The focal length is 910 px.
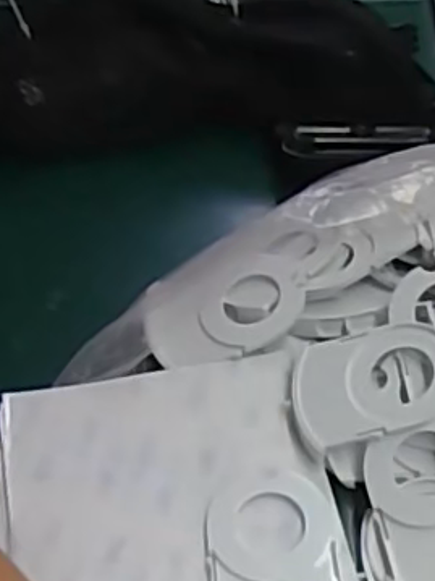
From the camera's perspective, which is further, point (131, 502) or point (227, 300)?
point (227, 300)

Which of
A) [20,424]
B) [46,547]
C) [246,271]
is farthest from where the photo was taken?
[246,271]

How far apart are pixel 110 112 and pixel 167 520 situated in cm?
26.5

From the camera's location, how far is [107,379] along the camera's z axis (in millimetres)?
440

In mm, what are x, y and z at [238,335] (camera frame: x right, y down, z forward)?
(11, 23, 447)

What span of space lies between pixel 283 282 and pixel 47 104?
0.192 metres

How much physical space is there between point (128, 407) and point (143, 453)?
1.05 inches

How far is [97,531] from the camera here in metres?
0.390

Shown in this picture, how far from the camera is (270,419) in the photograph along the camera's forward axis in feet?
1.410

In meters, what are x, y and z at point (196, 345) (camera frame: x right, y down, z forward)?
(-0.010, 0.027, 0.447)

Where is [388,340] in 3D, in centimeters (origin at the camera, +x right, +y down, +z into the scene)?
(8.1, 2.4, 42.2)

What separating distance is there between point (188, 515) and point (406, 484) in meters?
0.097

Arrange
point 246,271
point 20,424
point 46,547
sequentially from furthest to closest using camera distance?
1. point 246,271
2. point 20,424
3. point 46,547

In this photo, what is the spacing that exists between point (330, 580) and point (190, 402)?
111 millimetres

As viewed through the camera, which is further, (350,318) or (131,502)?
(350,318)

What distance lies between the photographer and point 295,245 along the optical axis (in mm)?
479

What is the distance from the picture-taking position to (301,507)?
0.397 m

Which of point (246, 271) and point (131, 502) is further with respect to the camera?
point (246, 271)

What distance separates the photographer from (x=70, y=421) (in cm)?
42.6

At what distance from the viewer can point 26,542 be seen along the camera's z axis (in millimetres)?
388

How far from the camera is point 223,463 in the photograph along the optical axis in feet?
1.357

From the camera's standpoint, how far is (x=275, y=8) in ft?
1.882

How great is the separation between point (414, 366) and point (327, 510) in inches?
3.09
